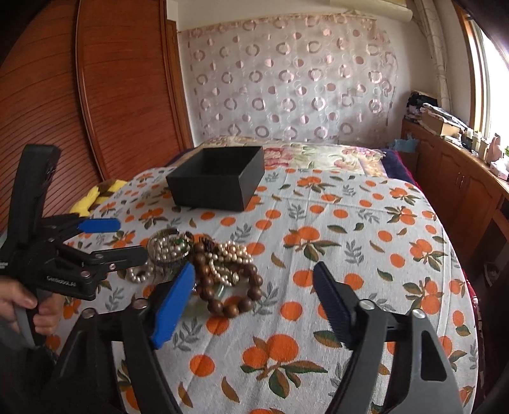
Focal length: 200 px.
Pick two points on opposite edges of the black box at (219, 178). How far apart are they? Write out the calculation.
Physical span ≈ 15.5 cm
Endpoints: (166, 178), (261, 178)
Span in pixels = 261 − 166 = 95 px
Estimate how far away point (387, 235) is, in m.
0.209
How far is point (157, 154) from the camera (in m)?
1.138
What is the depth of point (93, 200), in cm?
50.0
